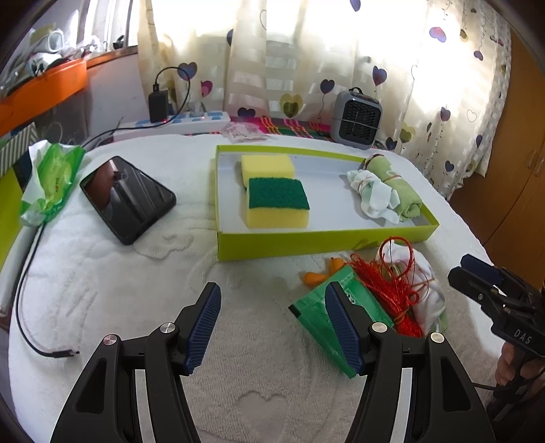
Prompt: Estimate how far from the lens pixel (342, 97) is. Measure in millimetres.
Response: 369 millimetres

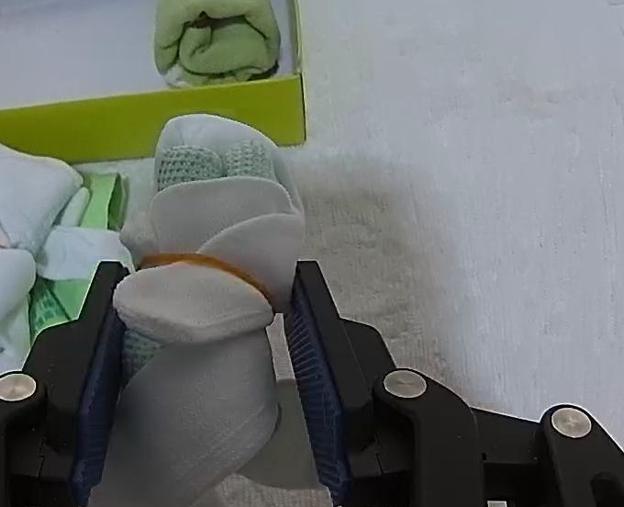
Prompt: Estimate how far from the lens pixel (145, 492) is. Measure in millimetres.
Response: 91 millimetres

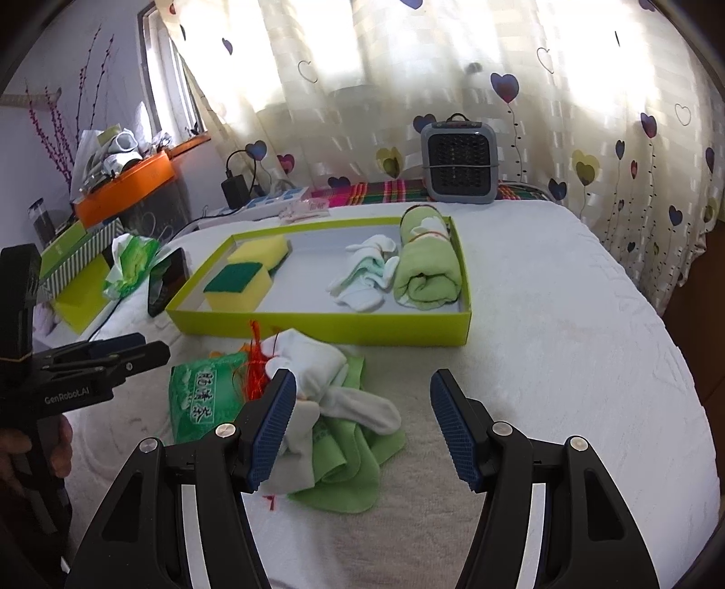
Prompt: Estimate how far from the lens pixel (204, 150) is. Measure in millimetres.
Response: 529 millimetres

